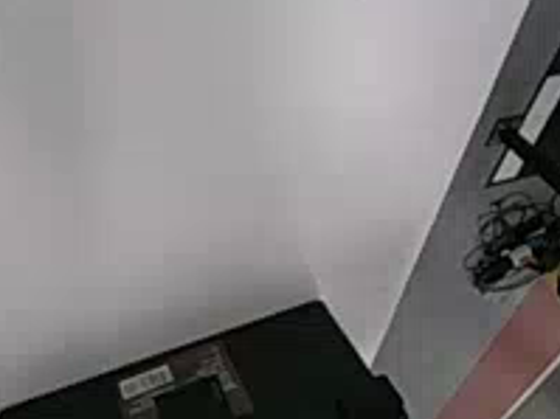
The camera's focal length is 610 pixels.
The toolbox at (285,417) is at a depth of 52 centimeters.
The range from the camera to point (392,229) is 60 centimeters.
From point (471,414) to the toolbox at (285,417) it is 387 centimeters.
Out of point (527,375) and point (119,386), closest to the camera is point (119,386).
Along the optical axis, point (471,414) is offset behind point (423,108) by 351 centimeters.
The segment joining point (423,108) and point (527,375) has a length of 385 centimeters.
Point (232,386) appears at a camera distance of 54 centimeters.
